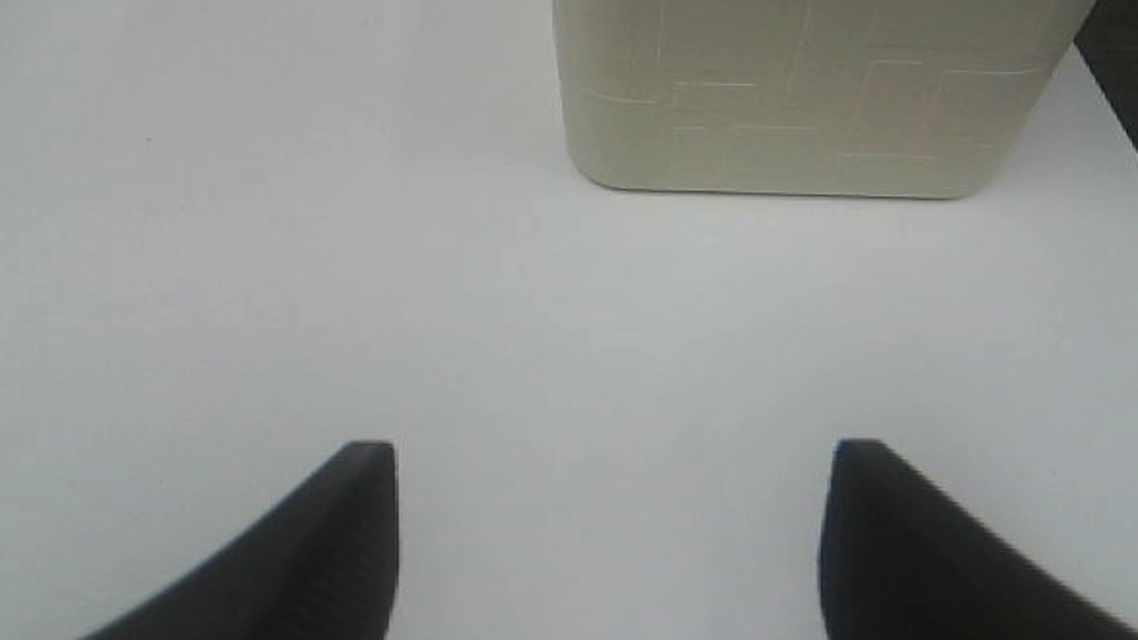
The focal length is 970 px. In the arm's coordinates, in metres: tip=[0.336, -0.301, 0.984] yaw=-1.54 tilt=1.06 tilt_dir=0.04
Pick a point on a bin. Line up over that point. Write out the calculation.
Bin: pixel (845, 43)
Spot straight below the gripper: below the image
Error right in the image ≈ 0.101 m
Error up in the image ≈ 0.274 m
Image right, in the arm's axes = (cos(yaw), sin(yaw)) = (cos(-1.54), sin(-1.54)) = (0.031, -1.000)
Image up, in the arm's axes = (-sin(yaw), cos(yaw)) = (1.000, 0.031)
Move = error right × image right + error up × image up = 0.101 × (0.031, -1.000) + 0.274 × (1.000, 0.031) = (0.277, -0.093) m
Target = tip + move = (0.336, -0.301) + (0.277, -0.093) = (0.613, -0.394) m
Length of the move = √(0.277² + (-0.093)²) = 0.292 m
Lined up before moving (within 0.02 m)? 0.292 ≥ 0.02, so no
